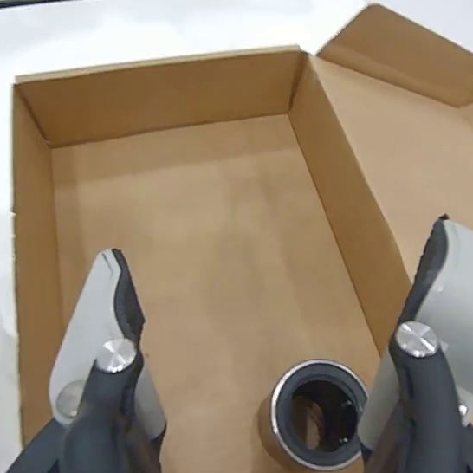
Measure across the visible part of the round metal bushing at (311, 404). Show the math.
Physical size ≈ 5.0 cm
Edges: (305, 468), (316, 360)
Apparent size = √((316 - 305)² + (468 - 360)²) = 109 px
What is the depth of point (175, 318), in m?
0.28
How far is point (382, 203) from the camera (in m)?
0.27
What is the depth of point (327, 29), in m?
0.44
